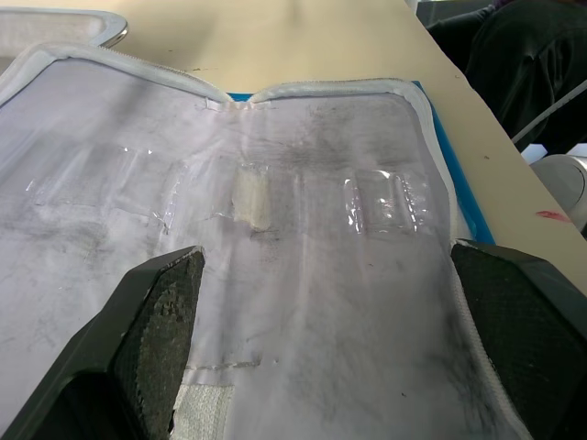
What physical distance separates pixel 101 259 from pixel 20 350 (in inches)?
1.12

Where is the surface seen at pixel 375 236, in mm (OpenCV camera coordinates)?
(24, 6, 108)

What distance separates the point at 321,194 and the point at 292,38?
144 millimetres

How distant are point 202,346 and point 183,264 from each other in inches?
0.85

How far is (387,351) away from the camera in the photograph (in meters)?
0.087

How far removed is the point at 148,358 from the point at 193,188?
0.068 metres

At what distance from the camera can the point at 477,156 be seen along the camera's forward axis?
0.138 metres

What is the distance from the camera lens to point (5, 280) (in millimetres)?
95

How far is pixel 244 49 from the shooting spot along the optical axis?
8.38 inches

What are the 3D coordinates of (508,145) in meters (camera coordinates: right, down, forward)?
(0.084, -0.028, 0.141)

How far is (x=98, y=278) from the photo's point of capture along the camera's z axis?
0.330ft

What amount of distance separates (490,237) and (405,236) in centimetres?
2.9

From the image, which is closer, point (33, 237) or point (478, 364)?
point (478, 364)

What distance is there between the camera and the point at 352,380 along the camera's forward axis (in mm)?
83

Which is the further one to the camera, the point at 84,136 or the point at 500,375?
the point at 84,136

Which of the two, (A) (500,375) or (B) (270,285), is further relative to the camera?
(B) (270,285)

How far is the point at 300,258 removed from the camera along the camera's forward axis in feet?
0.346

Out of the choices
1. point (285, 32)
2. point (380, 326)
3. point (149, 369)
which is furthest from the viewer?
point (285, 32)

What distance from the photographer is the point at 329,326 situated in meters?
0.091

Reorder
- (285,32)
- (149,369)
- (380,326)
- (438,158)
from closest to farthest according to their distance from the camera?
1. (149,369)
2. (380,326)
3. (438,158)
4. (285,32)

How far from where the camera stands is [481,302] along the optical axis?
3.28 inches

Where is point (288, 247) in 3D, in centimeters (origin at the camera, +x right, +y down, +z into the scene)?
(-0.2, 0.9, 10.8)

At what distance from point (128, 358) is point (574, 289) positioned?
8.0 centimetres
